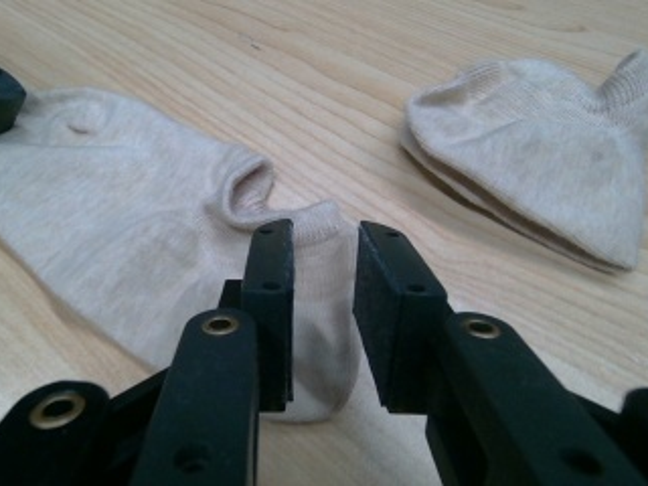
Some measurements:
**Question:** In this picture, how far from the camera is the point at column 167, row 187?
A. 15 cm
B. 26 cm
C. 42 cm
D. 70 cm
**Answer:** A

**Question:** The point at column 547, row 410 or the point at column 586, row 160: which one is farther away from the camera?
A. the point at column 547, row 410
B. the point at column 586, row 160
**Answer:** B

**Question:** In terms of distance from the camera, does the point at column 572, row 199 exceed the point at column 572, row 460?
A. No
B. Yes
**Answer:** B

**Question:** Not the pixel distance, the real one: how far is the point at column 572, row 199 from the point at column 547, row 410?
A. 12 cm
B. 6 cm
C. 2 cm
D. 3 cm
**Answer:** A

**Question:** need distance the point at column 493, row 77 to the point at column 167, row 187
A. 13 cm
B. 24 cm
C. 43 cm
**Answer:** A

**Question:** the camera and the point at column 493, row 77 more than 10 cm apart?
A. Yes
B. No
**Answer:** A

